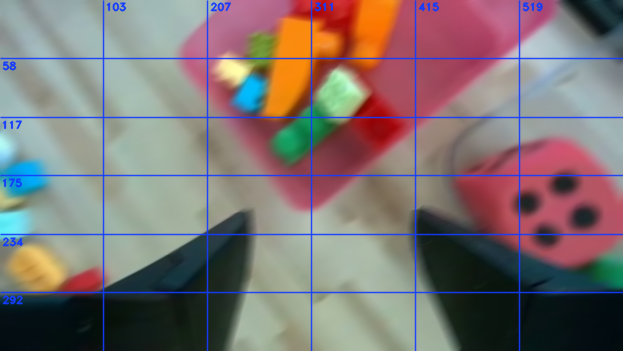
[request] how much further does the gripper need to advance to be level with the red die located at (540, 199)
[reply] 10.4 cm.
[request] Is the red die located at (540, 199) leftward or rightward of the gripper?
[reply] Right.
